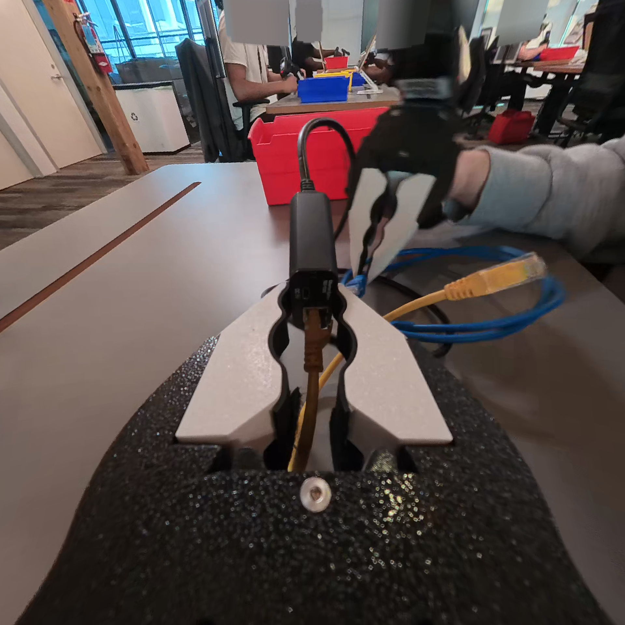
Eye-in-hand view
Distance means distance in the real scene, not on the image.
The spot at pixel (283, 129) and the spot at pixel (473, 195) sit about 42 cm from each other.
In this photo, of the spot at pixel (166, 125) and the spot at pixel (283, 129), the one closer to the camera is the spot at pixel (283, 129).
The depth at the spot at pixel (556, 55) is 279 cm.
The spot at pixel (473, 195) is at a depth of 29 cm.
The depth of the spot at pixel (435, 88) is 20 cm.
